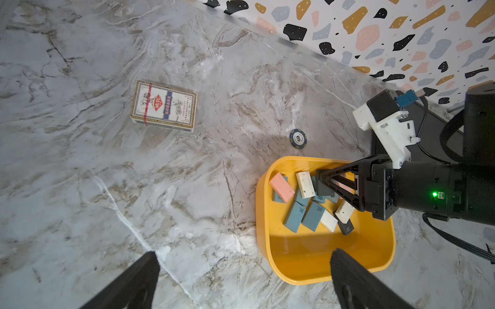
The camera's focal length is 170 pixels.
Query: Should the hand be moved left or right to match up with the storage box near (164, 106)?
Result: left
Query: Left or right: where is the poker chip relative to the jaws?
Result: right
Query: how much up/down does the arm need to go, in the tool frame, to face the storage box near (164, 106) straight on
Measure in centimeters. Use signs: + is up.
Result: +3.7
